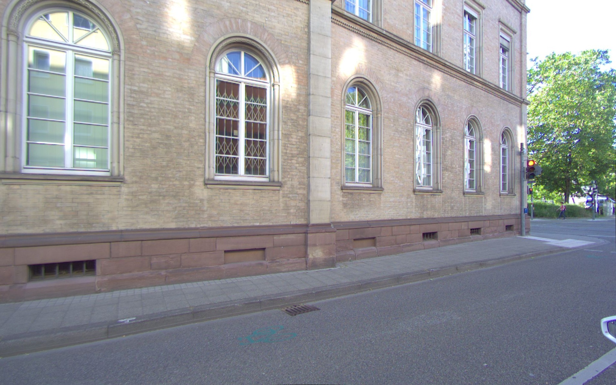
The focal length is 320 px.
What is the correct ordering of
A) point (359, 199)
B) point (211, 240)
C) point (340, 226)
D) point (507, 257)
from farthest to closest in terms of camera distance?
1. point (507, 257)
2. point (359, 199)
3. point (340, 226)
4. point (211, 240)

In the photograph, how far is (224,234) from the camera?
6066 millimetres

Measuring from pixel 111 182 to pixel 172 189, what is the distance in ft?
3.10

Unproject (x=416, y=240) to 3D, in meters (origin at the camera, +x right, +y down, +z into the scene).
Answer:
(3.23, 1.32, 9.59)

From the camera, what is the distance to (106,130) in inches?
212

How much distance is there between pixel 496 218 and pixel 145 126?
13.2m

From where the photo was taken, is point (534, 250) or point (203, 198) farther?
point (534, 250)

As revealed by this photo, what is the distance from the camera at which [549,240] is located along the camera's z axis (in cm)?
1222

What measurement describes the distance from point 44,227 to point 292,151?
4385 millimetres

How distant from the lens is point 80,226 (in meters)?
5.03

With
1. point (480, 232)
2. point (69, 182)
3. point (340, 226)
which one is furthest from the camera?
point (480, 232)

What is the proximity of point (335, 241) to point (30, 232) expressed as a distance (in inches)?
221

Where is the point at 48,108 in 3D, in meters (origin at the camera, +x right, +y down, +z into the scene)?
(-4.48, -1.42, 5.41)

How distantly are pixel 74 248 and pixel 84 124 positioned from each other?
2.20 m

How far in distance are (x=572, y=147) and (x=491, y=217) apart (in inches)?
1135

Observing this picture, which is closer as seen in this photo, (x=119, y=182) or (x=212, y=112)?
(x=119, y=182)

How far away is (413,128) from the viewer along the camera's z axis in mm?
9981

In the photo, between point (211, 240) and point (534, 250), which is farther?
point (534, 250)

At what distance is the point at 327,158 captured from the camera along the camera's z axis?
7.24 m

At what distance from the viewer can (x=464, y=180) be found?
12.1 metres

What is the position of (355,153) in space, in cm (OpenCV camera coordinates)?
(119, -107, 848)

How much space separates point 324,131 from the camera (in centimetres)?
712

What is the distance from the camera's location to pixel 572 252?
9.79 m
